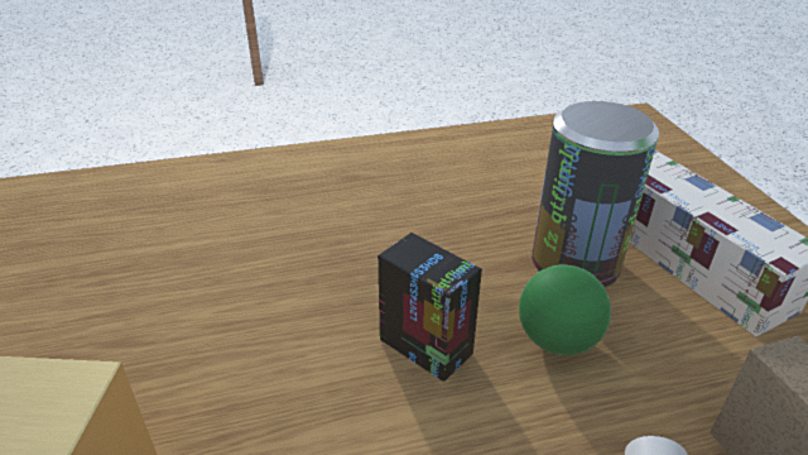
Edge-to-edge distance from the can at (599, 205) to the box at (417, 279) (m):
0.091 m
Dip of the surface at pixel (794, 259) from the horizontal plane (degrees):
0°
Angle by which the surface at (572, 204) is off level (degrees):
90°
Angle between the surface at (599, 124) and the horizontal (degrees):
0°
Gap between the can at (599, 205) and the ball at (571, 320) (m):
0.022 m
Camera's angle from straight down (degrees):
53°
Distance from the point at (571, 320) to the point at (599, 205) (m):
0.082 m
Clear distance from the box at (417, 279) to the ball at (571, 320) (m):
0.030 m
